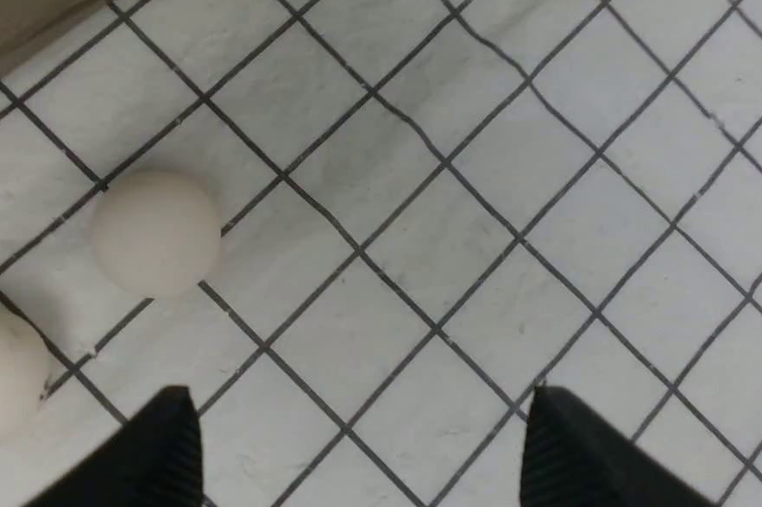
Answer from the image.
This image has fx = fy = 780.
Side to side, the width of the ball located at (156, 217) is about 3.9 centimeters.
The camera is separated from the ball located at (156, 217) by 23.6 centimeters.
